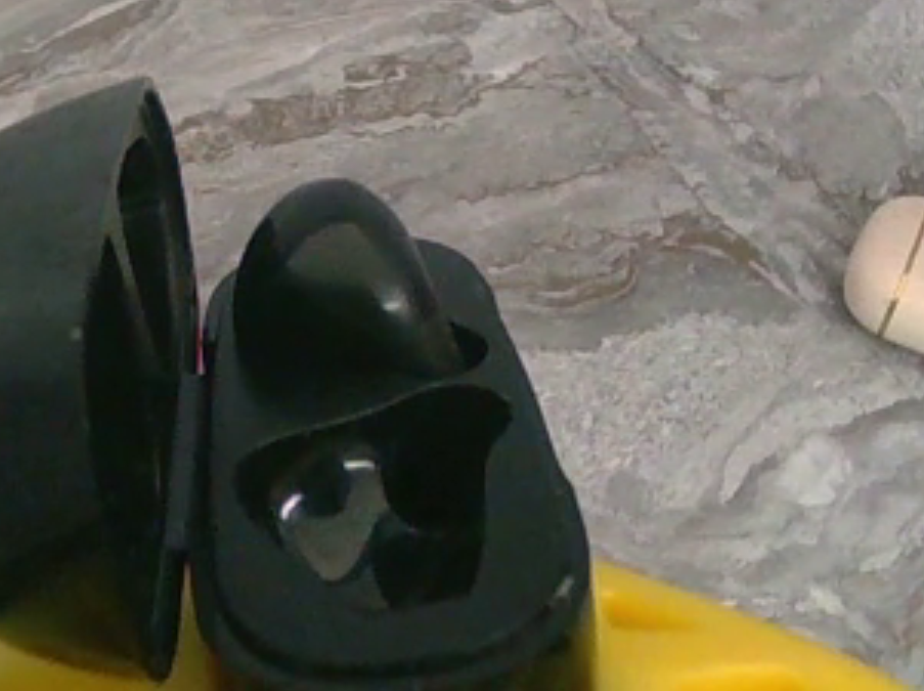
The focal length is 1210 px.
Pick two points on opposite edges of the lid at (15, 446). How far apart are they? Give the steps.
True span ~ 3.0 cm
Endpoints: (15, 127), (15, 643)
Span in the image = 643 - 127 = 516 px
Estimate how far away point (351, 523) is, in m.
0.069
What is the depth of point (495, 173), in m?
0.397
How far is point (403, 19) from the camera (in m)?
0.469
